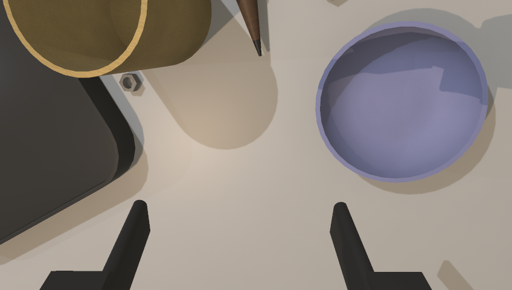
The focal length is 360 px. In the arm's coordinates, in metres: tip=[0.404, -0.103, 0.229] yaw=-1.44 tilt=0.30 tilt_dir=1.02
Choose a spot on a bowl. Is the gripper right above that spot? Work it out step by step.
Bowl: at (401, 101)
Spot straight below the gripper: (287, 128)
Gap right in the image ≈ 0.075 m
Gap up in the image ≈ 0.024 m
Image right, in the arm's axes = (cos(yaw), sin(yaw)) = (cos(-1.44), sin(-1.44)) = (0.130, -0.991)
Image up, in the arm's axes = (-sin(yaw), cos(yaw)) = (0.991, 0.130)
Move = gap right × image right + gap up × image up = 0.075 × (0.130, -0.991) + 0.024 × (0.991, 0.130) = (0.034, -0.071) m
New position = tip + move = (0.404, -0.103) + (0.034, -0.071) = (0.438, -0.174) m
Length of the move = √(0.034² + (-0.071)²) = 0.079 m
Lined up (within 0.02 m)? 0.079 ≥ 0.02, so no
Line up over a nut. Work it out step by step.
Nut: at (125, 84)
Spot straight below the gripper: (287, 128)
Gap right in the image ≈ -0.127 m
Gap up in the image ≈ 0.026 m
Image right, in the arm's axes = (cos(yaw), sin(yaw)) = (cos(-1.44), sin(-1.44)) = (0.130, -0.991)
Image up, in the arm's axes = (-sin(yaw), cos(yaw)) = (0.991, 0.130)
Move = gap right × image right + gap up × image up = -0.127 × (0.130, -0.991) + 0.026 × (0.991, 0.130) = (0.009, 0.129) m
New position = tip + move = (0.404, -0.103) + (0.009, 0.129) = (0.413, 0.026) m
Length of the move = √(0.009² + 0.129²) = 0.129 m
Lined up before moving (within 0.02 m)? 0.129 ≥ 0.02, so no
